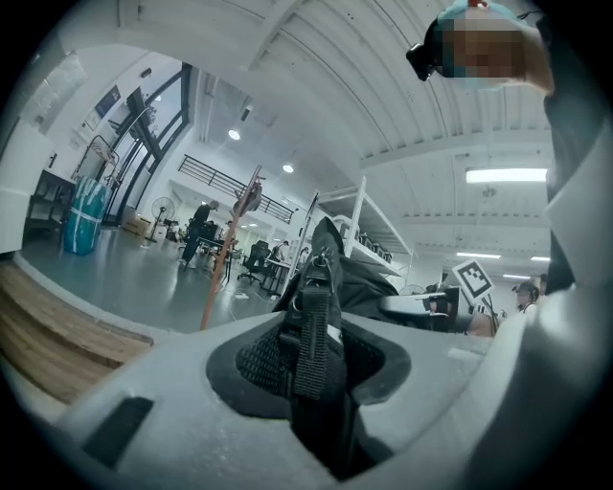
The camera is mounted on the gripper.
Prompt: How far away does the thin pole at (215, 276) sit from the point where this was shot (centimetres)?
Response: approximately 79.6 centimetres

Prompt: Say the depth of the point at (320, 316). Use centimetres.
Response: approximately 8.3 centimetres

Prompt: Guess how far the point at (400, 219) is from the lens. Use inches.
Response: approximately 124.4 inches

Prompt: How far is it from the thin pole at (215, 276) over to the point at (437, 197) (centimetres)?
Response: approximately 333.6 centimetres

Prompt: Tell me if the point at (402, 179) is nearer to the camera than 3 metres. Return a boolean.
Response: true

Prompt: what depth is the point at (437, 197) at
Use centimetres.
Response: approximately 204.6 centimetres

